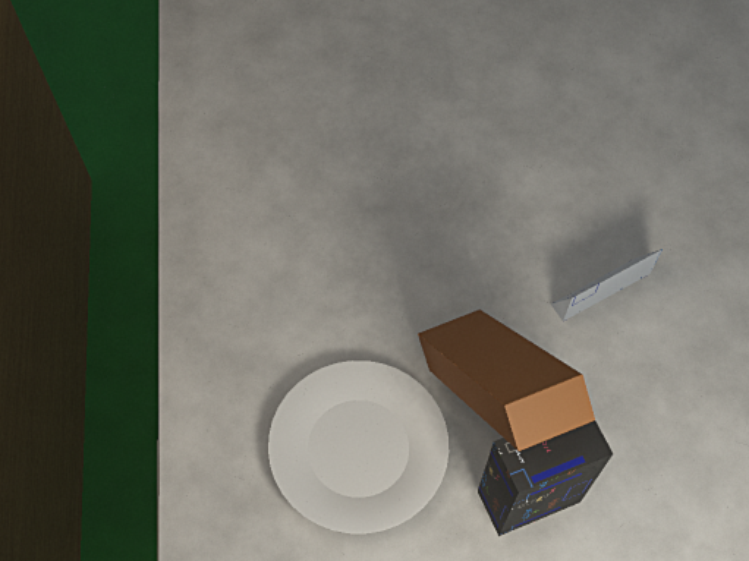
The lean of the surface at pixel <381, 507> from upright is 72°.
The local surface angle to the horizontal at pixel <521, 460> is 0°.
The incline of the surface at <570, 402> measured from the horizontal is 40°.
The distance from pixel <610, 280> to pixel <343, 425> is 31.2 centimeters.
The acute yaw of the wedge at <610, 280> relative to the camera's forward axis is 60°.
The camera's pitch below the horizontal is 64°.
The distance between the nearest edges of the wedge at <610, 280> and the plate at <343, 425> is 16.7 centimeters.
